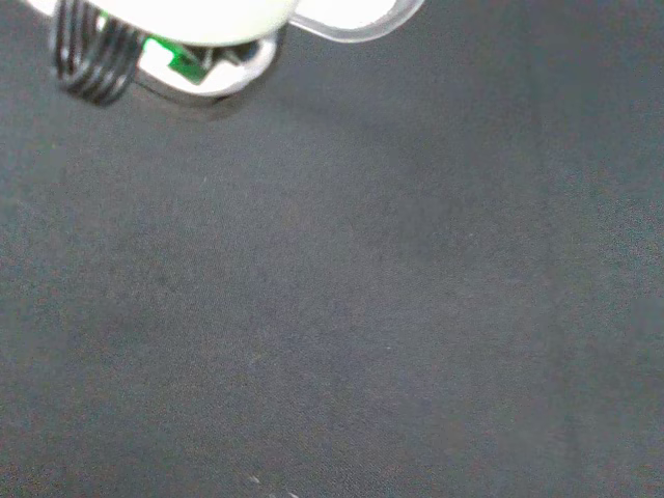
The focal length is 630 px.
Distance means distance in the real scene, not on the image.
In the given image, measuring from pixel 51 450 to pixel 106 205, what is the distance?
0.099 m

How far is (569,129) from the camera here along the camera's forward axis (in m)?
0.341

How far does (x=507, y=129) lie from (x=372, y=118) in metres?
0.073

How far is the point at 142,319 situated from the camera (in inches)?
9.15

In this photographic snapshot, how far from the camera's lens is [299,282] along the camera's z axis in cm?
25.4

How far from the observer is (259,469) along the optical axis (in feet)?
0.688

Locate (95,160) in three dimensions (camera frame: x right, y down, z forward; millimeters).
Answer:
(-101, -38, 270)

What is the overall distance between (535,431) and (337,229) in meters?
0.112

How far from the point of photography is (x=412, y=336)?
9.81 inches

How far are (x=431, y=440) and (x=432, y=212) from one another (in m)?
0.106

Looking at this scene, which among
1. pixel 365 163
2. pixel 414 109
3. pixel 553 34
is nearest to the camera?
pixel 365 163

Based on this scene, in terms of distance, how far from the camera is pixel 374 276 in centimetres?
26.2

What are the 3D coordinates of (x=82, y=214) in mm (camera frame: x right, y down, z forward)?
(-100, -14, 254)

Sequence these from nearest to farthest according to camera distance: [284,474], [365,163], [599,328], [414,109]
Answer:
1. [284,474]
2. [599,328]
3. [365,163]
4. [414,109]

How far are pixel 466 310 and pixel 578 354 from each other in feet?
0.157

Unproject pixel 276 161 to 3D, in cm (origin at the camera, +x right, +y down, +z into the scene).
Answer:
(-2.7, -4.1, 28.9)

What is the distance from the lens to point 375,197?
28.8 cm

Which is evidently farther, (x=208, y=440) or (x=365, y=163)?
(x=365, y=163)

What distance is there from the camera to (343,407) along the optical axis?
0.227 meters

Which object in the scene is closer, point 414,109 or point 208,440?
point 208,440

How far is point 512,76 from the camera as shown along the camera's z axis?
1.177 feet

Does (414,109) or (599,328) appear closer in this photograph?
(599,328)

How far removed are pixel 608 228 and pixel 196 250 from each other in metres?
0.192
